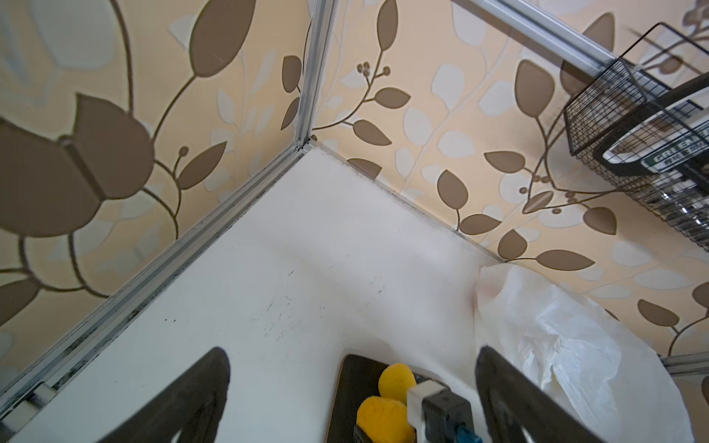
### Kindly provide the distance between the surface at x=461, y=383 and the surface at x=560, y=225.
Around 41.9 cm, point to point.

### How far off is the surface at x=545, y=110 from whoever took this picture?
Around 46.5 cm.

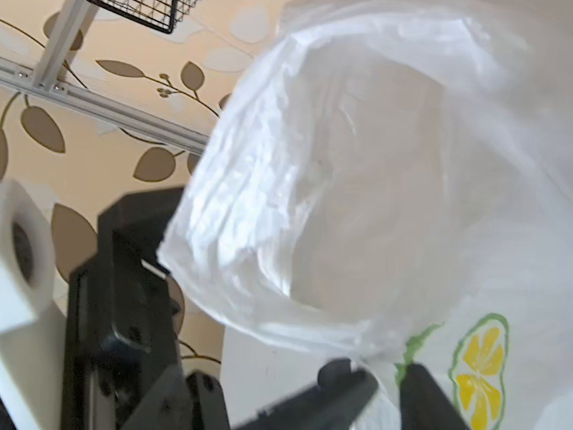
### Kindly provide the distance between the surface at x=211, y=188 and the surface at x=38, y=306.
Around 6.1 cm, point to point.

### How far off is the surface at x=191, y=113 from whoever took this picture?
Around 90.7 cm.

